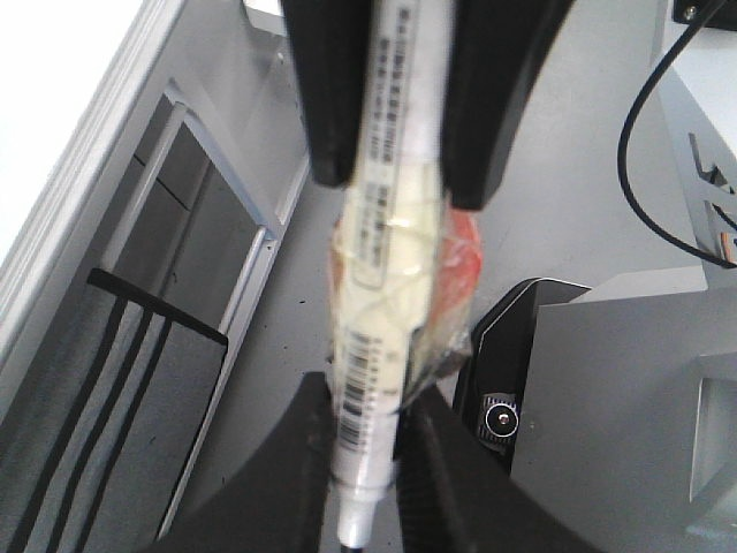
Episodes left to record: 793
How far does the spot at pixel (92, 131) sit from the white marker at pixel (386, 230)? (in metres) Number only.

0.254

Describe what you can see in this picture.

Dark gripper fingers at the top hold a long, pale, blurry object with dark markings along it, close to the camera. Something red and whitish shows just behind it. The background is mostly grey, with slanted panels and rails on the left and a black cable on the right.

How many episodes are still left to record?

There are 793 episodes left to record.

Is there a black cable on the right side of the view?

Yes, a thin black cable curves down the right side.

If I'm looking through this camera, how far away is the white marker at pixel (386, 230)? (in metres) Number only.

0.086

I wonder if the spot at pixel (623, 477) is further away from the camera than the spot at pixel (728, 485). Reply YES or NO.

YES

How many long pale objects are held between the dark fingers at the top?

One

